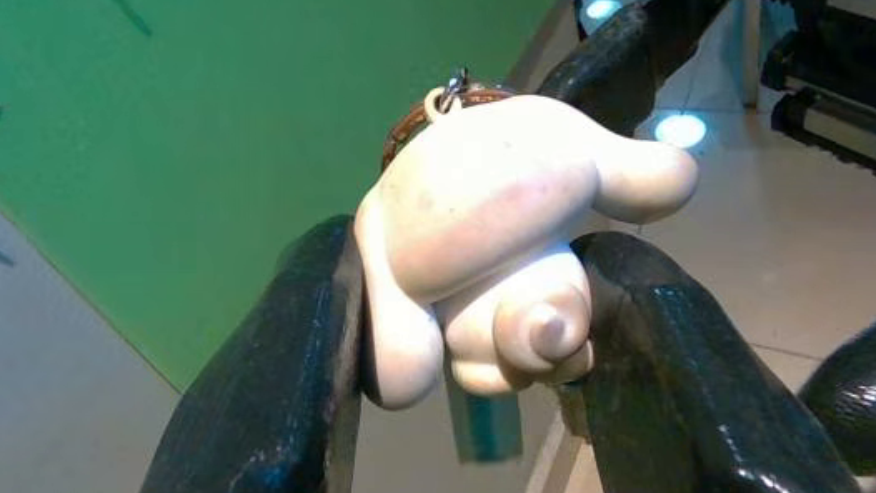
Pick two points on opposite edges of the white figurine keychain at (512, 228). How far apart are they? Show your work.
Physical size ≈ 3.8 cm
Edges: (452, 369), (566, 105)
Size in pixels = √((566 - 452)² + (369 - 105)²) = 288 px
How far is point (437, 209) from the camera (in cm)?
8.3
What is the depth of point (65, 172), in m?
0.31
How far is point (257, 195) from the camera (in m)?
0.41
